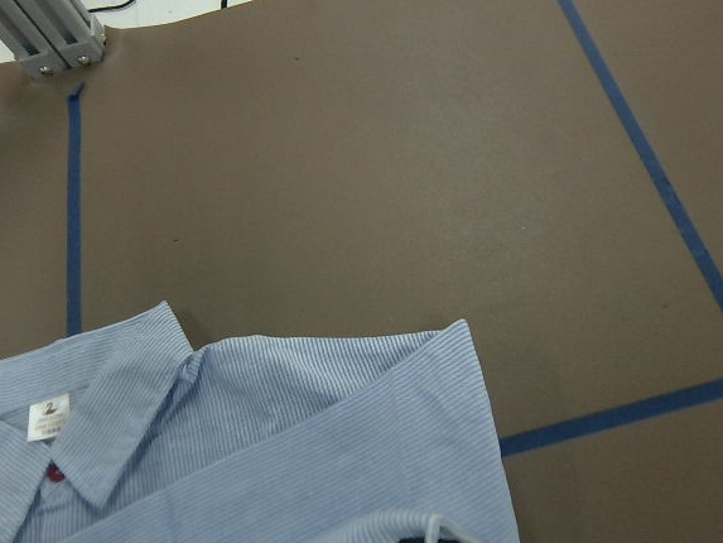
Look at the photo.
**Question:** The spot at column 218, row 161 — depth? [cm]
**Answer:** Depth: 43.2 centimeters.

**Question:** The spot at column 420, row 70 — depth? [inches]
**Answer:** About 17.3 inches.

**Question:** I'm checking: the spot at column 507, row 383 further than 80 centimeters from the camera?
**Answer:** Nope.

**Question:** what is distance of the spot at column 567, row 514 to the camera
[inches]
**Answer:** Around 11.9 inches.

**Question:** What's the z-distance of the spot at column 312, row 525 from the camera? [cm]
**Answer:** It's 31.8 centimeters away.

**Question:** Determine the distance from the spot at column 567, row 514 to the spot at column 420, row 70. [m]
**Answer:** They're about 0.317 meters apart.

